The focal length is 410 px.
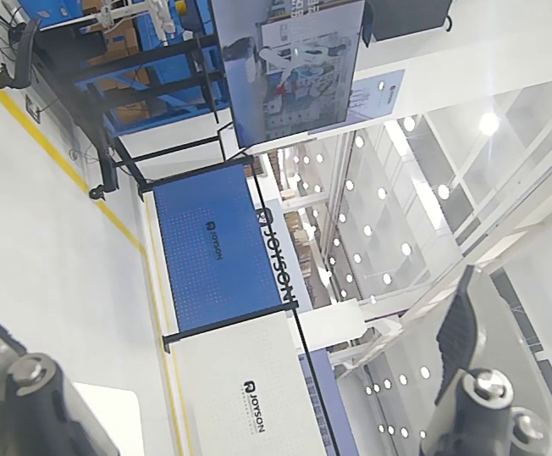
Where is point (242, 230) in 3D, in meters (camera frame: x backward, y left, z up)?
(-3.576, 0.294, -0.021)

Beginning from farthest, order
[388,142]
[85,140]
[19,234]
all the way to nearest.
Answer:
[388,142]
[85,140]
[19,234]

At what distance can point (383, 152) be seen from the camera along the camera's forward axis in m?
6.630

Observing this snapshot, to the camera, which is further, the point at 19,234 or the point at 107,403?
the point at 19,234

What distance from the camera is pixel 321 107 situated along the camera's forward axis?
282.7 cm

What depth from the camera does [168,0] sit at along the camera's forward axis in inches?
99.44

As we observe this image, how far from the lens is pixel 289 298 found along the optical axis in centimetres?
336.1

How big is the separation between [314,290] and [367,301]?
93.6 cm

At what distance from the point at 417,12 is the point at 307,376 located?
2.839 m

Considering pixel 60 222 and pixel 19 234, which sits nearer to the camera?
pixel 19 234

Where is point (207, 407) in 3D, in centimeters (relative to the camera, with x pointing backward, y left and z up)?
(-301.9, 52.4, -137.6)

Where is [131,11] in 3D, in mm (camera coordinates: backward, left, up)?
(-2255, 792, 1187)

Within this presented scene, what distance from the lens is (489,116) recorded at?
538.1cm

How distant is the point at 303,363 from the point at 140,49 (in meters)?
2.522

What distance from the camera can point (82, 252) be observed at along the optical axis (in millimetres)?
2225

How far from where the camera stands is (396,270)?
7.230m

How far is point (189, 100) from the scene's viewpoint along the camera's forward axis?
300.2 centimetres

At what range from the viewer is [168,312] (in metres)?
3.326

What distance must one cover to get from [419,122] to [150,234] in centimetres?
452.9

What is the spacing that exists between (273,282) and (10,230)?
210.9 centimetres

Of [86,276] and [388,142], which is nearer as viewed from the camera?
[86,276]

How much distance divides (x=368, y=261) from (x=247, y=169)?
403.7cm

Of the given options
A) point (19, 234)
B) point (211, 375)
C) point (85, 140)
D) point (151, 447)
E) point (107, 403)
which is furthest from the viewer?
point (211, 375)
